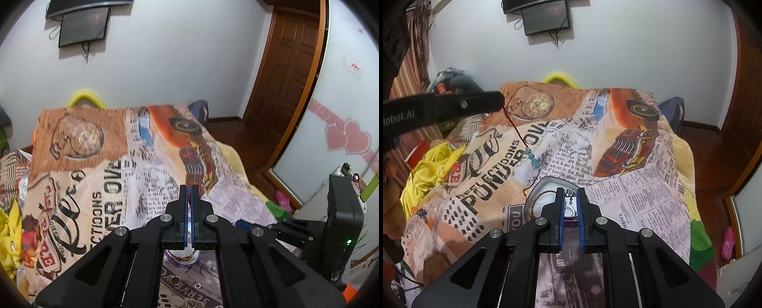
What's nearer the camera in this picture, the open purple-rimmed jewelry box near column 546, row 182 or the point at column 548, row 49? Answer: the open purple-rimmed jewelry box near column 546, row 182
I want to know how far the printed blanket near column 632, row 189 is from the camera. I need it in millimetres. Answer: 236 millimeters
Which of these is closer to the viewer: the point at column 622, row 198 or the point at column 677, row 126? Answer: the point at column 622, row 198
If you measured from the camera, how much farther would the point at column 503, row 78 be than the point at column 474, row 99 in millimetres? Answer: 1183 millimeters
How much farther off is the point at column 491, row 172 than the point at column 563, row 218 in millimetres? Answer: 210 millimeters
